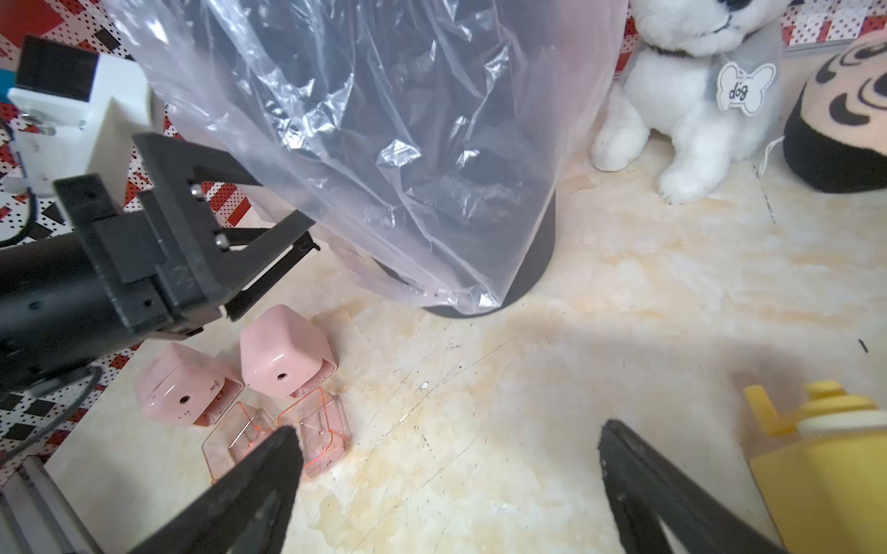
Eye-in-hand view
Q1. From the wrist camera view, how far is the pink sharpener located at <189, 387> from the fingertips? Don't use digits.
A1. Thirty-five centimetres.

